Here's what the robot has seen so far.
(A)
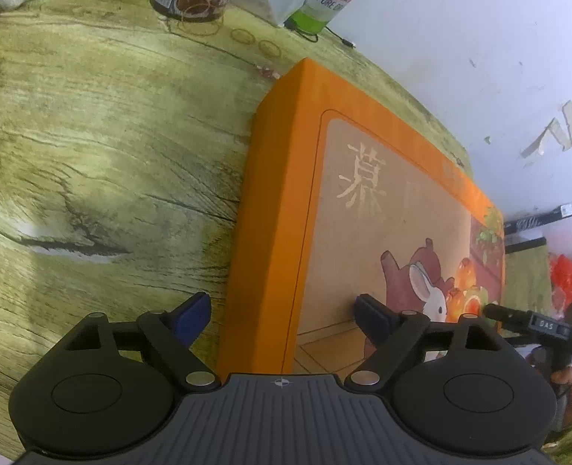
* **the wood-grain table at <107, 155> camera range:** 0.163 m
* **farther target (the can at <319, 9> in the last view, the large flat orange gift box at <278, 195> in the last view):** The can
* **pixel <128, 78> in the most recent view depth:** 0.181 m
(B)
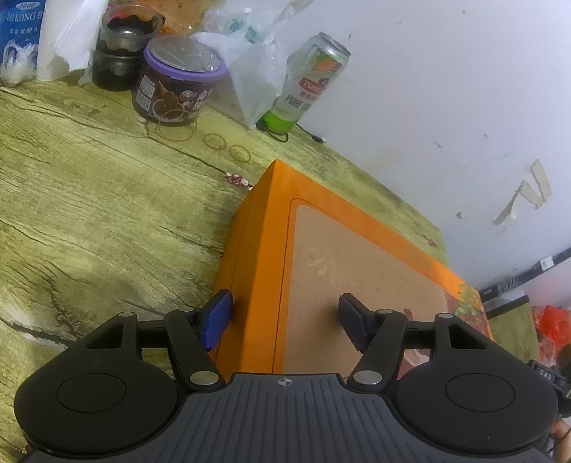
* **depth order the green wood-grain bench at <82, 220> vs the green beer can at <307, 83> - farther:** The green beer can
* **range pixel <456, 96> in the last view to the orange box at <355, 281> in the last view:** 0.397 m
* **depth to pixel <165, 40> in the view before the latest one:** 0.207 m
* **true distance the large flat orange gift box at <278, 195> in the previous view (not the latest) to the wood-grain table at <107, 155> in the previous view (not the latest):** 0.129 m
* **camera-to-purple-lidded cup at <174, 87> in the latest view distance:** 0.245 m
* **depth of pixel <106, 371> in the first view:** 0.055 m
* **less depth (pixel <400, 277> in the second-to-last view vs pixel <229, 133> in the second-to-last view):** Pixel <400, 277> in the second-to-last view
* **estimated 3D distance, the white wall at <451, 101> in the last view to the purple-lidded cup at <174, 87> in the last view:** 0.420 m
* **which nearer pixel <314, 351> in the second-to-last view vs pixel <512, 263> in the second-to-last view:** Pixel <314, 351> in the second-to-last view
